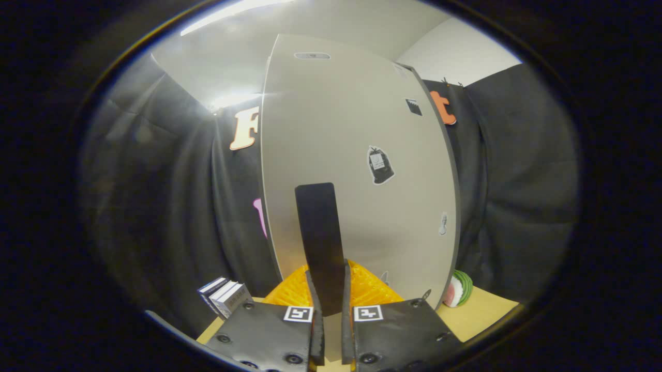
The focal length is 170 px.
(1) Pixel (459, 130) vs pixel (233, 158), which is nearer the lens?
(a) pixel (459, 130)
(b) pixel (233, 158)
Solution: a
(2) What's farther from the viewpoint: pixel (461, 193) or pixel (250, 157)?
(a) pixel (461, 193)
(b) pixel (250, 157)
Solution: b
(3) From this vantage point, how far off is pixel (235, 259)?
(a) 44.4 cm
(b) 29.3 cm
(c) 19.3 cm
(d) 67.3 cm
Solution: d
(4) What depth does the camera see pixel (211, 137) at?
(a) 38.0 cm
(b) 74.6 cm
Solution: b
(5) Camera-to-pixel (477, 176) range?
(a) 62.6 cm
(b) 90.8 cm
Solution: a
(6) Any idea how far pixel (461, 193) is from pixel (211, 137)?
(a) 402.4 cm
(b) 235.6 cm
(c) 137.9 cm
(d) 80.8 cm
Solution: c
